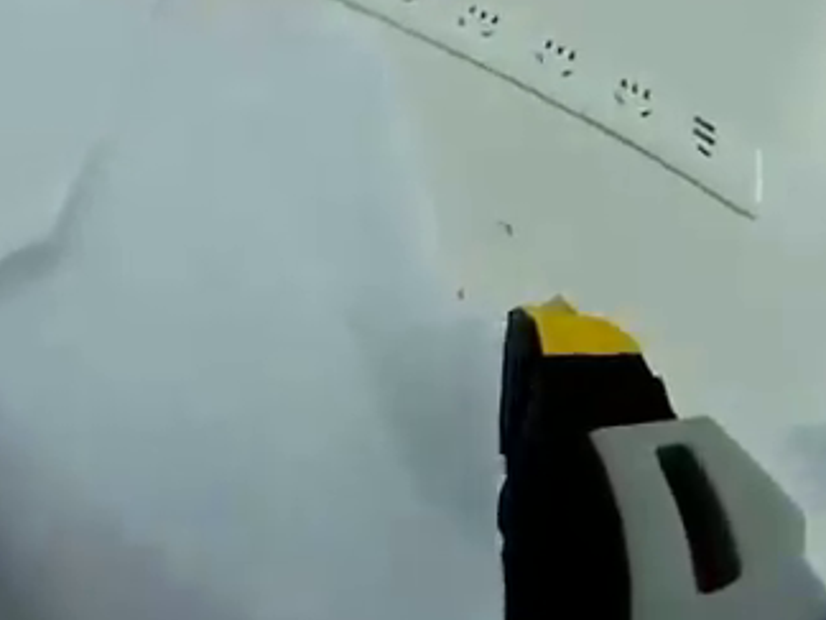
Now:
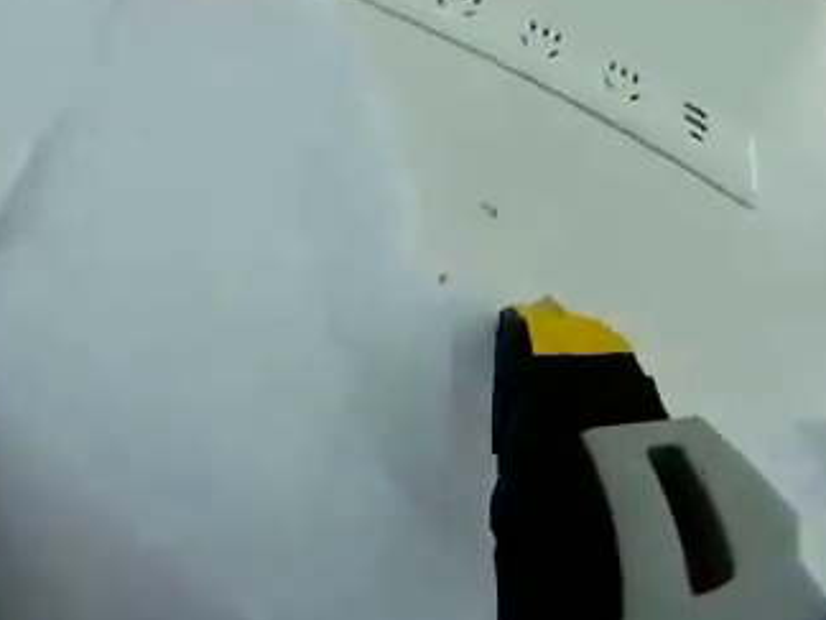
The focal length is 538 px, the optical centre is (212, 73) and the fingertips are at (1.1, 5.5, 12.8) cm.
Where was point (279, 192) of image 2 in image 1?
[306, 215]
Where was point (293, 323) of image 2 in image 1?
[320, 339]
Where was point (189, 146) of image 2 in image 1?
[221, 170]
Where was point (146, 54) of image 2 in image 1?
[177, 79]
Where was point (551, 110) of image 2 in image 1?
[565, 128]
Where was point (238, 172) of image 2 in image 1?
[267, 195]
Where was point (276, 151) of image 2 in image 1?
[304, 174]
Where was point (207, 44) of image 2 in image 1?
[236, 69]
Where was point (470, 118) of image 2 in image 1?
[487, 138]
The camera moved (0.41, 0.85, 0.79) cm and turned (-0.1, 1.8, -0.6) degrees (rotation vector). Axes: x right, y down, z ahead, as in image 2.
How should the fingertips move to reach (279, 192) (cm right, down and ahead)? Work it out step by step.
In image 1: (306, 215)
Lens distortion: too large to triangulate
Depth ≈ 14.5 cm
Right of the camera = (x − centre x) × depth ÷ focal length = (279 − 212) × 14.5 ÷ 538 = 1.8 cm
Down from the camera = (y − centre y) × depth ÷ focal length = (192 − 73) × 14.5 ÷ 538 = 3.2 cm
Offset = (right, down, depth) − fingertips = (1.8, 3.2, 14.5) − (1.1, 5.5, 12.8) = (0.7, -2.3, 1.7) cm
Is that point where the fingertips would close? no
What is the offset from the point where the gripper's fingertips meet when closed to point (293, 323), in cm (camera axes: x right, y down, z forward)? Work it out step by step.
In image 1: (320, 339)
Lens distortion: too large to triangulate
Depth ≈ 11.5 cm
Right of the camera ≈ 1.9 cm
Down from the camera ≈ 5.8 cm
Offset = (right, down, depth) − fingertips = (1.9, 5.8, 11.5) − (1.1, 5.5, 12.8) = (0.8, 0.3, -1.3) cm
Is that point where the fingertips would close? yes
